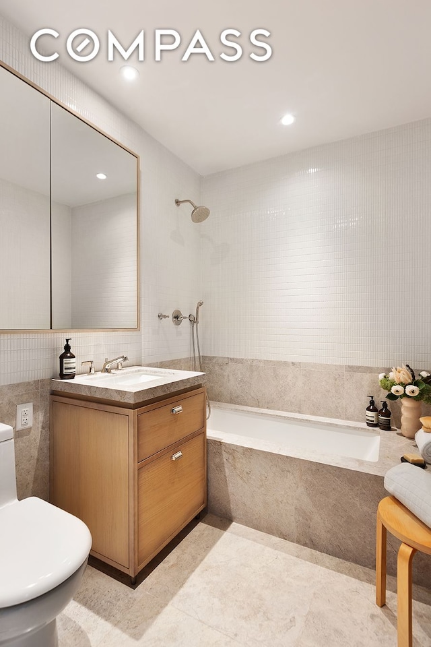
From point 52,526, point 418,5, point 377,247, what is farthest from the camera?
point 377,247

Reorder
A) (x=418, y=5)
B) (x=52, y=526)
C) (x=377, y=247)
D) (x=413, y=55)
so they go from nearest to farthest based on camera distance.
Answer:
(x=52, y=526) → (x=418, y=5) → (x=413, y=55) → (x=377, y=247)

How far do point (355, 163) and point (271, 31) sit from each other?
1173mm

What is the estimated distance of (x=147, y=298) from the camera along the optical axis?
2461 mm

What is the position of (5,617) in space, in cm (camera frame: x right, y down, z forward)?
(-56, 78, 88)

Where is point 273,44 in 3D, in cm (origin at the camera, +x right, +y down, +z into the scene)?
(30, -143, 169)

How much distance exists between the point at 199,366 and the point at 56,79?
2267mm

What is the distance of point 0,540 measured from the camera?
1076 millimetres

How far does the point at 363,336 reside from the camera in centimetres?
242

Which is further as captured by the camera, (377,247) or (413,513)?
(377,247)

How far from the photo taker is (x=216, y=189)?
3.05m

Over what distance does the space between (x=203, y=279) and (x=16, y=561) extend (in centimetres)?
245

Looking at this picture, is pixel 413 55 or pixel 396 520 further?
pixel 413 55

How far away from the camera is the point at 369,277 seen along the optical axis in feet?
7.90

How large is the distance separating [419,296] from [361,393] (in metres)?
0.79

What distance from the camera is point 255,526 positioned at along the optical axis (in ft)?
6.37

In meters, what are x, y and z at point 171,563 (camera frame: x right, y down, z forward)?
(-0.22, 1.21, 1.66)

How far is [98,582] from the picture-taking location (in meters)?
1.53

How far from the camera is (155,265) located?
8.29 ft

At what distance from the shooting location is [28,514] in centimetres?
122

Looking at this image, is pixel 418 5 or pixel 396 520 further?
pixel 418 5

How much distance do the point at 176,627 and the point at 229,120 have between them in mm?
2813

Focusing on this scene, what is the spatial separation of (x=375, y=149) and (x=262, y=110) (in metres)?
0.90
